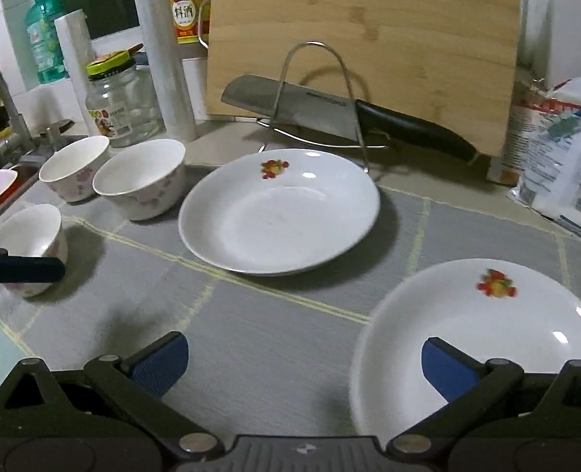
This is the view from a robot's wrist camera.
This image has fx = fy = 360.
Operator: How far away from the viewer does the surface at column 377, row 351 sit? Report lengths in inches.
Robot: 8.3 in
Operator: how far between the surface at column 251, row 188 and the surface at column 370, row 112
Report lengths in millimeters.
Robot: 146 mm
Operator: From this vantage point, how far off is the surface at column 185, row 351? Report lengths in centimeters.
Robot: 12.5 cm
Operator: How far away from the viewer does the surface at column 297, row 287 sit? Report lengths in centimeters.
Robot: 28.6 cm
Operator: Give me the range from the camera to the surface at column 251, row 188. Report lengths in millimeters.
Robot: 381 mm
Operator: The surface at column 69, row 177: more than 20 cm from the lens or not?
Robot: yes
